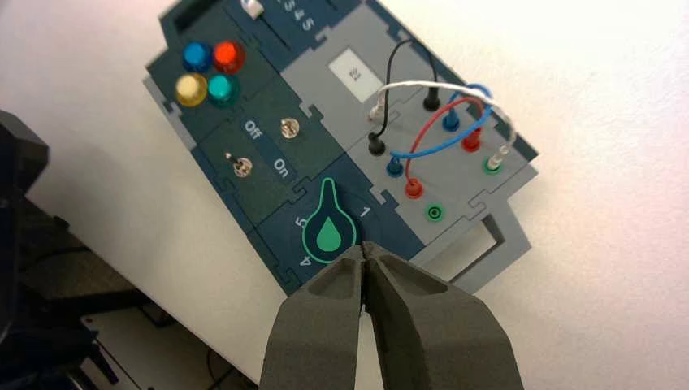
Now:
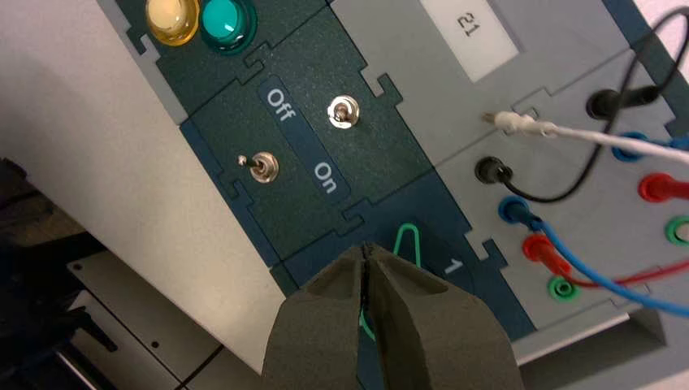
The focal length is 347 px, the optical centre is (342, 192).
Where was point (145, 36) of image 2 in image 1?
[173, 102]
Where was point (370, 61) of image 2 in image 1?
[304, 99]
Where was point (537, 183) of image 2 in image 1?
[404, 148]
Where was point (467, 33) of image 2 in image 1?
[355, 79]
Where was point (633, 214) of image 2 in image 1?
[463, 160]
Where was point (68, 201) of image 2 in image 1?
[98, 243]
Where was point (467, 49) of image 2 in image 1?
[356, 87]
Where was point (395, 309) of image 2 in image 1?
on the gripper
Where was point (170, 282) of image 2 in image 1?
[172, 298]
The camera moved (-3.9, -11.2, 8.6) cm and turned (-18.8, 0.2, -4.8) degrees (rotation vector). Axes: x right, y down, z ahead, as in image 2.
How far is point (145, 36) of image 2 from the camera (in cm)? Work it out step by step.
Match in image 1: (173, 102)
Lens distortion: small
With the camera's turn undone = (173, 102) rotated by (18.8, -0.2, 4.8) degrees = (158, -54)
Parallax in y = -54 - 36 = -90 px
Pixels from centre = -54 - 192 = -246 px
Depth = (focal length * move down - pixels from centre * move ahead) / parallax = (347 * (-11.2) - (-246) * 8.6) / (-90) = (-3886.4 - (-2115.6)) / (-90) = -1770.8 / (-90) = 19.7 cm
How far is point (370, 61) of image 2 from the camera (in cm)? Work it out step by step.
Match in image 1: (304, 99)
Lens distortion: small
With the camera's turn undone = (304, 99) rotated by (18.8, -0.2, 4.8) degrees = (311, -44)
Parallax in y = -44 - 61 = -105 px
Pixels from centre = -44 - 192 = -236 px
Depth = (focal length * move down - pixels from centre * move ahead) / parallax = (347 * (-11.2) - (-236) * 8.6) / (-105) = (-3886.4 - (-2029.6)) / (-105) = -1856.8 / (-105) = 17.7 cm
